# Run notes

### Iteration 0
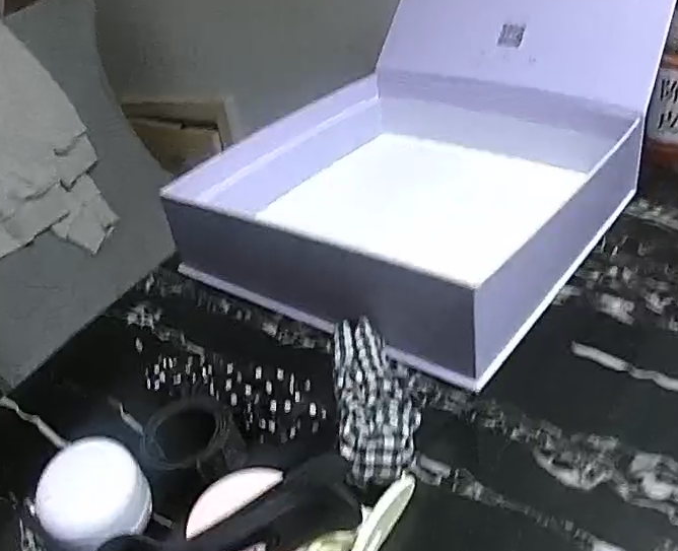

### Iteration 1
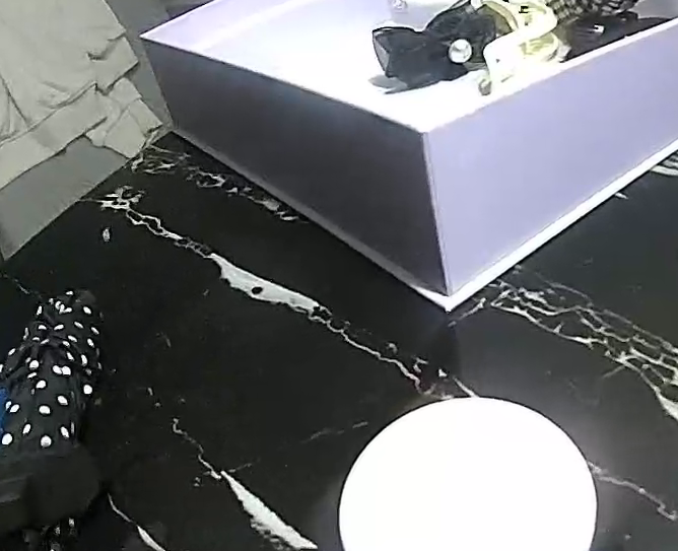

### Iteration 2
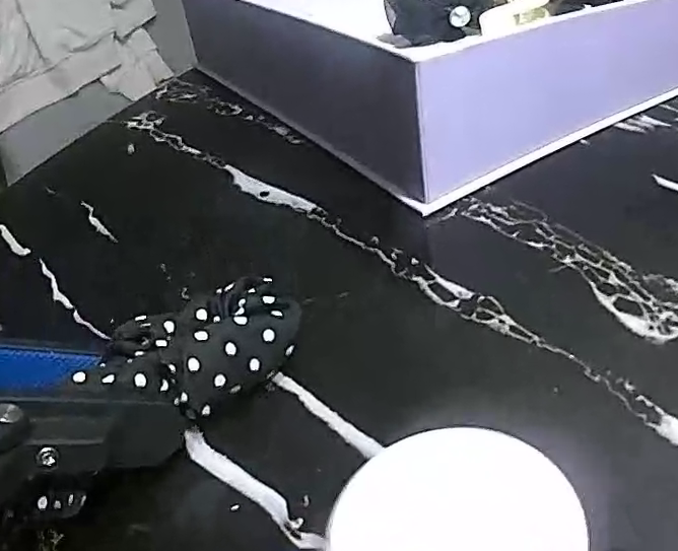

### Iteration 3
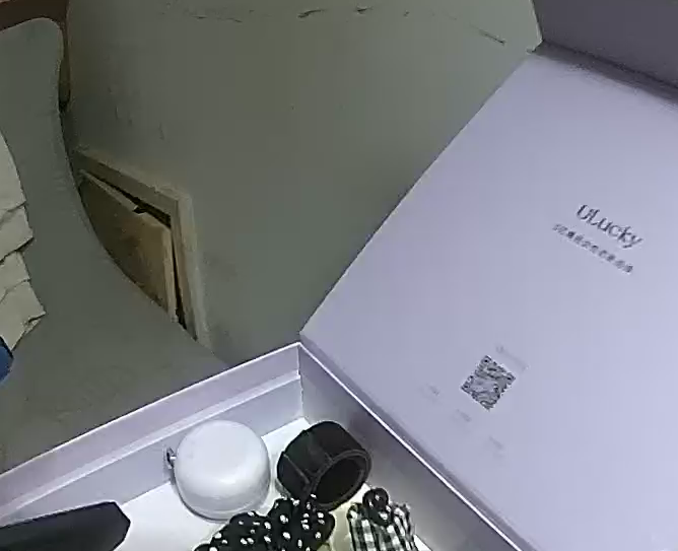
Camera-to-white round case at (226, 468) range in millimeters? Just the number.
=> 295
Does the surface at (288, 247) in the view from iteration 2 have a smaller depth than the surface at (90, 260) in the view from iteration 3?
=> Yes.
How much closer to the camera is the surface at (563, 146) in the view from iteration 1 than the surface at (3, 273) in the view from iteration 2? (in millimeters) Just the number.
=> 76
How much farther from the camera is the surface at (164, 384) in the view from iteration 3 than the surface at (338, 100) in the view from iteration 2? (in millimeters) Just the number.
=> 584
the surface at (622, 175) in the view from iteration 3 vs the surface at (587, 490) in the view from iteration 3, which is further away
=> surface at (622, 175) in the view from iteration 3
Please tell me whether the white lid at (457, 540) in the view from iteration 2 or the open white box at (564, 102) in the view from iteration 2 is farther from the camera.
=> open white box
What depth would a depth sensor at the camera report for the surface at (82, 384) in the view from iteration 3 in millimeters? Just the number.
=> 803
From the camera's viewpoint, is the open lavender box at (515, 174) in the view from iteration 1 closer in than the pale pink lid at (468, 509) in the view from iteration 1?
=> No.
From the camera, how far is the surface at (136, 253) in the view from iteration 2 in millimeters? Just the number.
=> 236
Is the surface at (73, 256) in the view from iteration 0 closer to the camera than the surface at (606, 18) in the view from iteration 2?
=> No.
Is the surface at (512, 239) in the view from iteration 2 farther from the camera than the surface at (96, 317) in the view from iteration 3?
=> No.
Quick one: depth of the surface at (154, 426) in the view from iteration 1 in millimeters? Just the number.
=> 178
